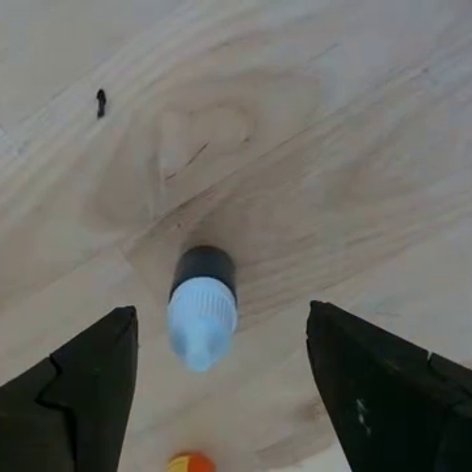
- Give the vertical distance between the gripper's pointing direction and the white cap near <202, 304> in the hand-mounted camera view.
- Target offset 0.4 cm up.
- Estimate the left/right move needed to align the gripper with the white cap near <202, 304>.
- Looks like 0.4 cm left.
